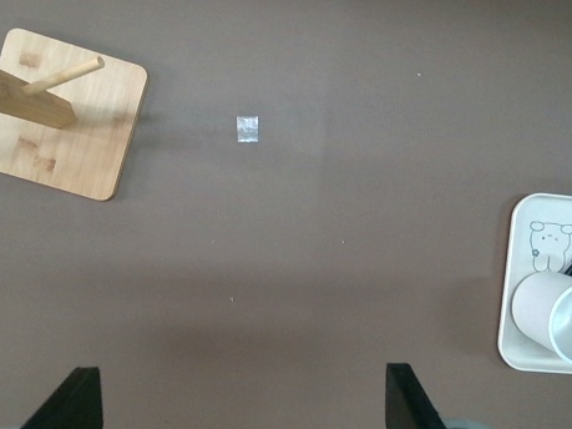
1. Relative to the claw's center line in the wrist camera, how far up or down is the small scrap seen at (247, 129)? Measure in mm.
up: 102 mm
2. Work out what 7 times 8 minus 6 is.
50
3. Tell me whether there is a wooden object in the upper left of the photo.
Yes, there is a wooden object in the upper left.
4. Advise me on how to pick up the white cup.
Grip it gently by its rim or sides.
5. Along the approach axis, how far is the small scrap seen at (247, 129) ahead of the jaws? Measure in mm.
roughly 410 mm
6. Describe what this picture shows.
A brown surface holds a wooden stand with a peg at the upper left, a small shiny square piece near the top, and a white tray with a cartoon animal drawing and a white cup lying on it at the right, with dark gripper fingers at the bottom edge.
